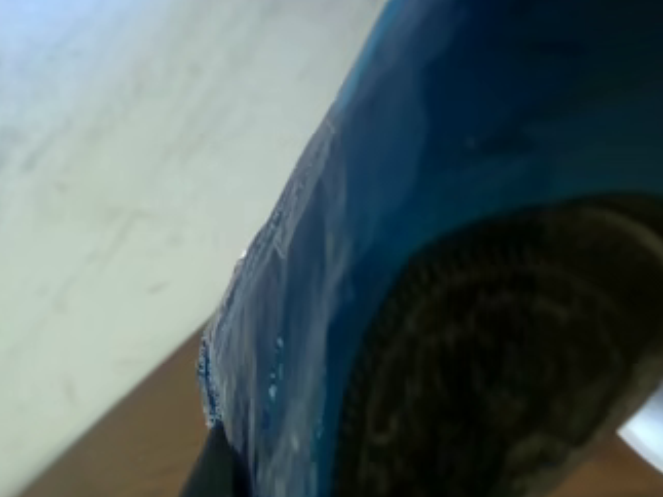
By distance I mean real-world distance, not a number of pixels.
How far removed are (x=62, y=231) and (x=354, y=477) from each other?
200 millimetres

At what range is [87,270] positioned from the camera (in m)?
0.262

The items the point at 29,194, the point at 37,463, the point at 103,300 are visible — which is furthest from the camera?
the point at 37,463

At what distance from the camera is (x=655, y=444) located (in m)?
0.138

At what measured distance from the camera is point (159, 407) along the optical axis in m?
0.393

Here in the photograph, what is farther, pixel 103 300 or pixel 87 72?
pixel 103 300

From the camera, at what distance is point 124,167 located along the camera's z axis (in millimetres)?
216

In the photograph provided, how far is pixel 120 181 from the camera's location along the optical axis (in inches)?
8.71

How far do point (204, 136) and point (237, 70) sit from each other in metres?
0.029

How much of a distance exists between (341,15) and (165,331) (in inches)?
8.25

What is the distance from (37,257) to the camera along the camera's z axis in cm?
24.3

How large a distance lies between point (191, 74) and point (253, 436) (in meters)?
0.141

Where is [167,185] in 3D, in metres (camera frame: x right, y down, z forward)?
(-0.058, -0.022, 0.232)

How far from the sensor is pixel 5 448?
44.0cm

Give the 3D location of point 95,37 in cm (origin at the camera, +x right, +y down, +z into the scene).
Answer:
(-6.2, -5.5, 16.9)

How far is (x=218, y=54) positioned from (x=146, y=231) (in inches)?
3.49

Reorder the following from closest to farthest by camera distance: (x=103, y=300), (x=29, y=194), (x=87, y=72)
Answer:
1. (x=87, y=72)
2. (x=29, y=194)
3. (x=103, y=300)

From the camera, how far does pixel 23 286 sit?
25.7cm

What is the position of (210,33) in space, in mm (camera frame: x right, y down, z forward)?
(-34, -59, 181)

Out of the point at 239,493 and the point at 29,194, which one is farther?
the point at 29,194

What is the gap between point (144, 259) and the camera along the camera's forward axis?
0.270 metres

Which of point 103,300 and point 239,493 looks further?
point 103,300

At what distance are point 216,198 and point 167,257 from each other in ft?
0.140
